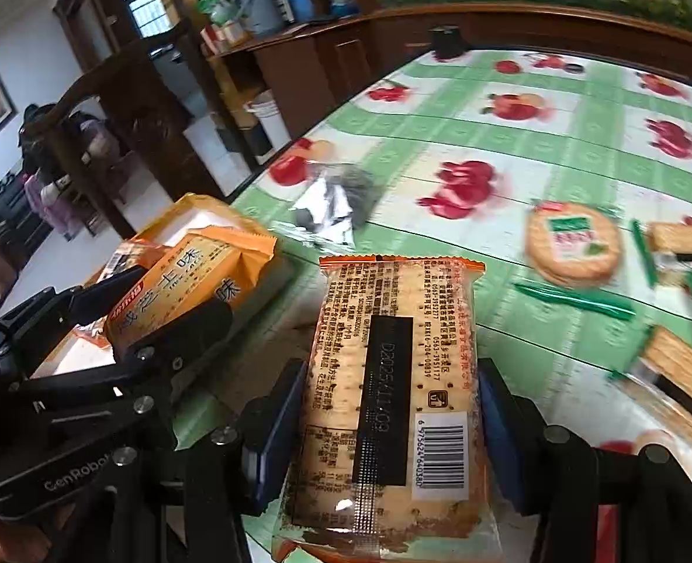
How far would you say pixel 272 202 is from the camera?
381 mm

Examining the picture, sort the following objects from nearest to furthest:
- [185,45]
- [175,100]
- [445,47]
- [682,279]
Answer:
[682,279]
[445,47]
[185,45]
[175,100]

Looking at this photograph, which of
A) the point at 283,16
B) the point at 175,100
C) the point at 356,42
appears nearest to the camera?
the point at 356,42

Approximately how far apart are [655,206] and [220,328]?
0.335 meters

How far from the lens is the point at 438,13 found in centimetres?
100.3

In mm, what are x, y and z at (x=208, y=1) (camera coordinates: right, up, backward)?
(-782, 1440, -1366)

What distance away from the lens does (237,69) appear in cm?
177.0

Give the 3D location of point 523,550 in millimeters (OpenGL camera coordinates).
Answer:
(83, -137, -127)

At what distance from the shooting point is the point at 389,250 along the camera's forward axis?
284 millimetres

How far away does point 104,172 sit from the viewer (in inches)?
101.47

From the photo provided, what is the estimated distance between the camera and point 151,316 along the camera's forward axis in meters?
0.150

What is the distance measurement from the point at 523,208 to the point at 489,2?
3.739 feet

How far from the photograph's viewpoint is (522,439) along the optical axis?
0.231 ft

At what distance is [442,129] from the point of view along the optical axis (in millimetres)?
377

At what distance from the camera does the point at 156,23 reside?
286.7 centimetres

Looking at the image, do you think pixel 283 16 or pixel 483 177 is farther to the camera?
pixel 283 16

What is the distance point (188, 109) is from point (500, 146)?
157.67 inches

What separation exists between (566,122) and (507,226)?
7.72 inches

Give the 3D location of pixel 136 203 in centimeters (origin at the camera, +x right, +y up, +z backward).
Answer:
(-166.7, 58.4, -244.6)

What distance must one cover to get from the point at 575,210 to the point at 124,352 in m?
0.297

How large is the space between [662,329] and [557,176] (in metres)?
0.180

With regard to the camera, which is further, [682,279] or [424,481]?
[682,279]
